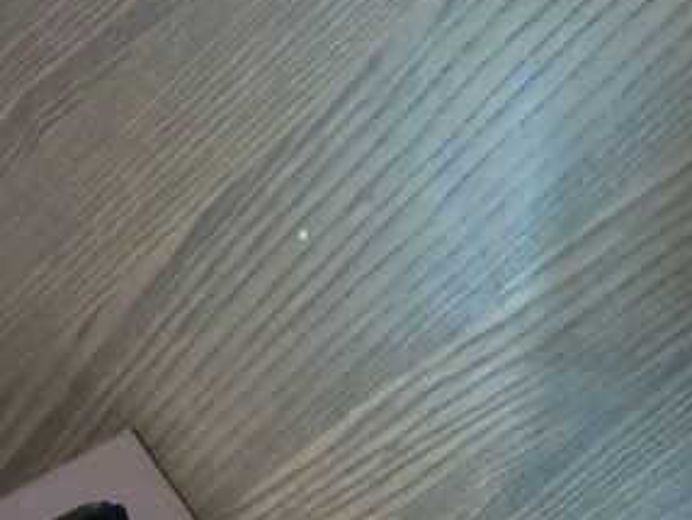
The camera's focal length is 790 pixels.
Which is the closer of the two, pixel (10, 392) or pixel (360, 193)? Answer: Pixel (360, 193).
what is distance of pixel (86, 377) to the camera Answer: 43 cm.
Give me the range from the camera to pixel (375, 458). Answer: 38 cm.
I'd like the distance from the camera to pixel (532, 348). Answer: 35 cm.
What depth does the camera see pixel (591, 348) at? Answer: 34 cm.
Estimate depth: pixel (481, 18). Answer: 34 cm.
